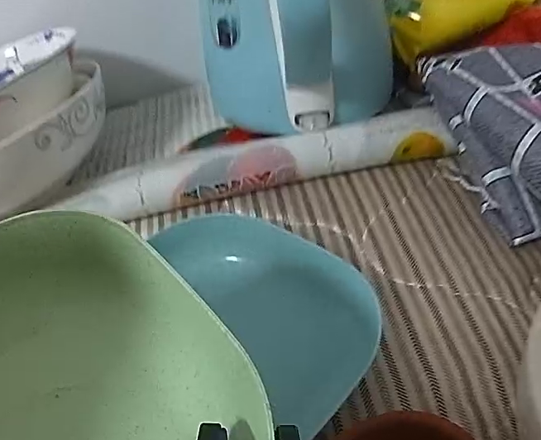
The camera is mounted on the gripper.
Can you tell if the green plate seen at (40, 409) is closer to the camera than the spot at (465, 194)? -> yes
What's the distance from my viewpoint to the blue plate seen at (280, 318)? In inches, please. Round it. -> 10 inches.
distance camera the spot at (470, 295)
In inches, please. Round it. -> Looks like 10 inches.
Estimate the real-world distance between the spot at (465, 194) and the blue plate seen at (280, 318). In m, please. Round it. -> 0.15 metres
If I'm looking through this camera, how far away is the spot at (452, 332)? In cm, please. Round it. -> Somewhere near 24 centimetres.
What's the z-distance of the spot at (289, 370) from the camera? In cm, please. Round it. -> Depth: 23 centimetres.
